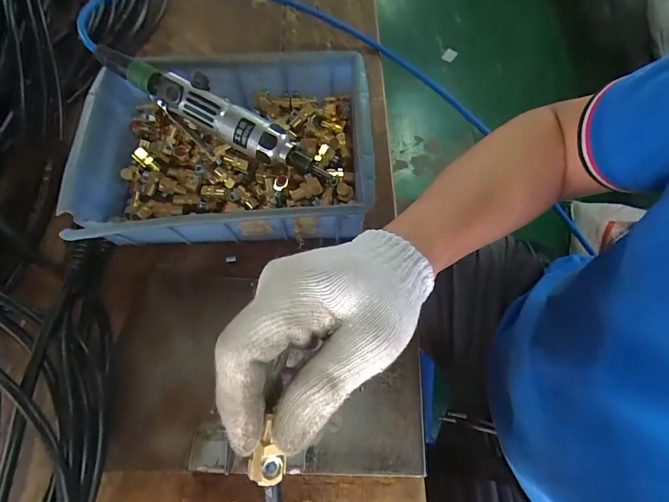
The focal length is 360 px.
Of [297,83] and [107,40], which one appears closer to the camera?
[297,83]

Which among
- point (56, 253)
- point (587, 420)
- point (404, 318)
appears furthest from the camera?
point (56, 253)

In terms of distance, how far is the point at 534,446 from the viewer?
1.038 ft

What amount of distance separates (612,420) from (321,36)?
0.56 metres

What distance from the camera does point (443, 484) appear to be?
1.350 feet

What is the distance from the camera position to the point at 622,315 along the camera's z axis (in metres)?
0.24

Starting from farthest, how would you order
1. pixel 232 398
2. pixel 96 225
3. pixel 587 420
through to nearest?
pixel 96 225
pixel 587 420
pixel 232 398

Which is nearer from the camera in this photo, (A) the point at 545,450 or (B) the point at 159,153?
(A) the point at 545,450

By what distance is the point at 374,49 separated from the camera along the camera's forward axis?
512 millimetres

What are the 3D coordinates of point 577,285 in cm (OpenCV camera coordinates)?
(21.5, 3.1, 31.5)

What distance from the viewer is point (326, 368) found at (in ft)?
0.57

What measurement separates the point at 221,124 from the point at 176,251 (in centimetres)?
14.7

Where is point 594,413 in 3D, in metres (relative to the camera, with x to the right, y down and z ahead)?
(0.185, 0.116, 0.254)

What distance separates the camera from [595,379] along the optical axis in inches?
10.05

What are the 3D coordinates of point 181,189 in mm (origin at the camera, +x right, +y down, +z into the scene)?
(-178, -71, 415)

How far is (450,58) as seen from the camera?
1521mm

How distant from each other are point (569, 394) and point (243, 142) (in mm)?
362

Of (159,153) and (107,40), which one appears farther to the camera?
(107,40)

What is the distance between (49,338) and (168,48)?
0.44 m

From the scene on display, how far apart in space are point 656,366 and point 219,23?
2.128 feet

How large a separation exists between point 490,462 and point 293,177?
1.307 feet

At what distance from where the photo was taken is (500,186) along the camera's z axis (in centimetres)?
29.3

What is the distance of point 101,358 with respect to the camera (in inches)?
13.27
